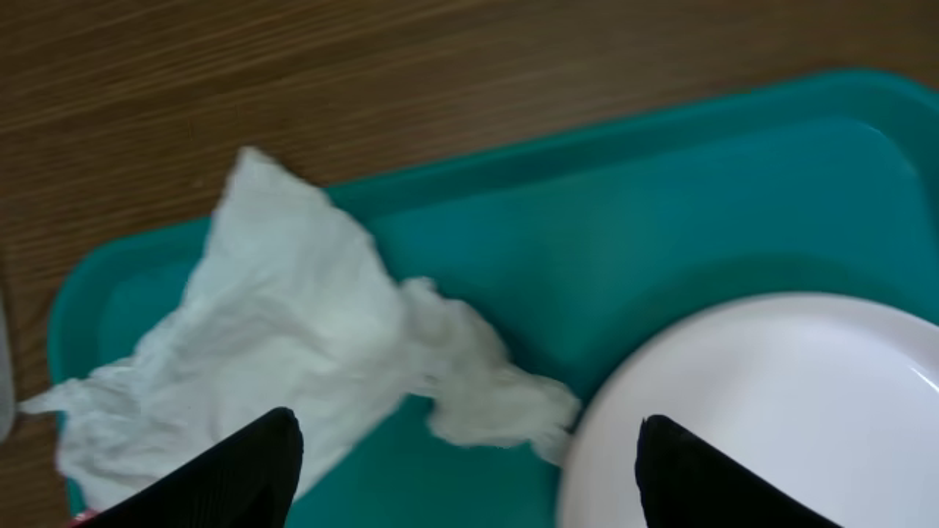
The side-to-side move that centers the gripper on the white napkin at (295, 332) is 7.7 cm left.
Measured from the fingertips, the teal tray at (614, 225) is 14.5 cm away.
Measured from the fingertips, the white plate at (794, 374) is 16.9 cm away.
Along where the gripper points, the separation between its tips and the white napkin at (295, 332) is 10.4 cm.
